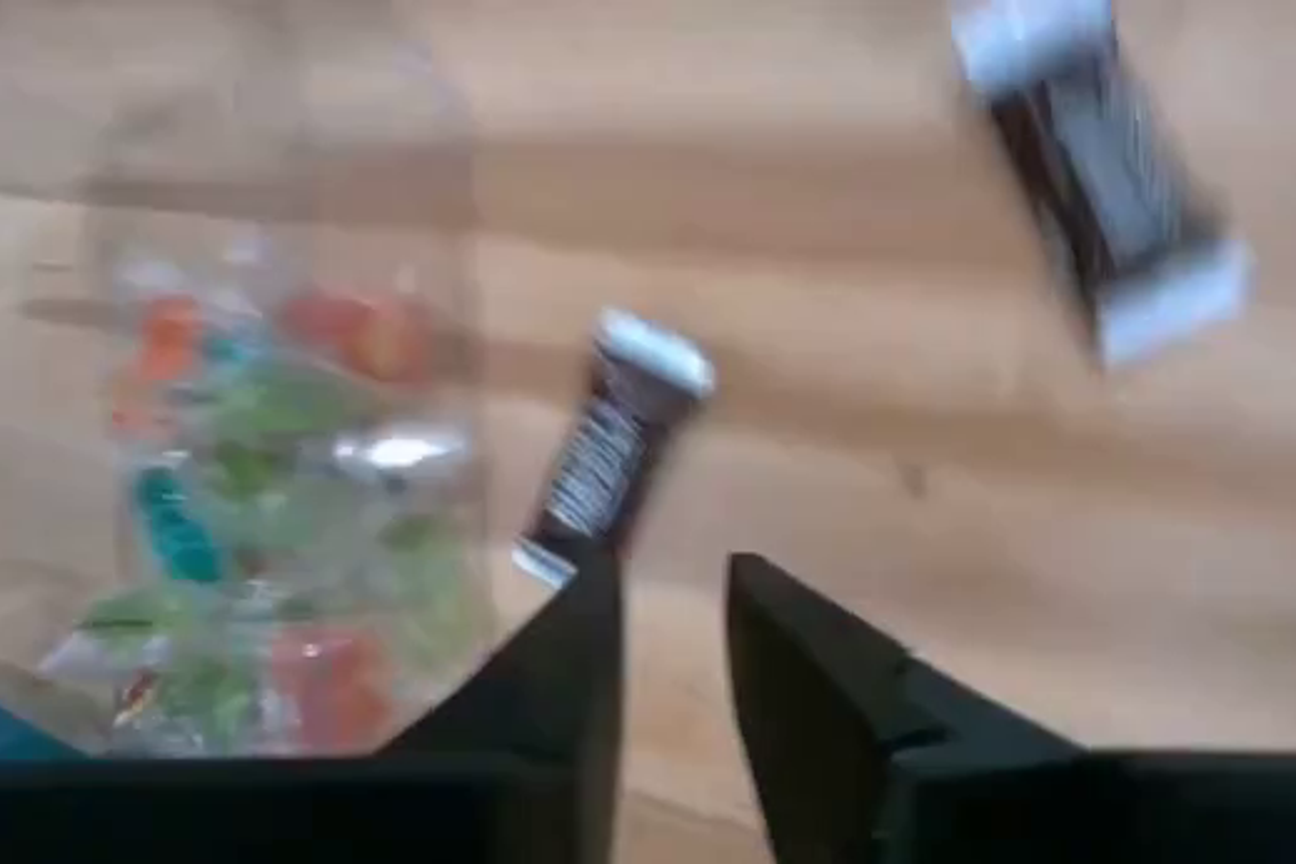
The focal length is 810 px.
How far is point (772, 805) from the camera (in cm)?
8.5
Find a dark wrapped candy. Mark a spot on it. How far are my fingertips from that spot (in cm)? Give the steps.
Where the fingertips would meet: pixel (686, 587), depth: about 10.9 cm
Dark wrapped candy: pixel (613, 448), depth: about 22.4 cm
Ahead = object depth - fingertip depth = 22.4 - 10.9 = 11.5 cm
Right of the fingertips: about -0.9 cm
Down from the fingertips: about -1.9 cm
Total distance = sqrt(ahead^2 + right^2 + down^2) = sqrt(11.5^2 + (-0.9)^2 + (-1.9)^2) = 11.7 cm
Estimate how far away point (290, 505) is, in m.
0.24
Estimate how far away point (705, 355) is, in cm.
21.6
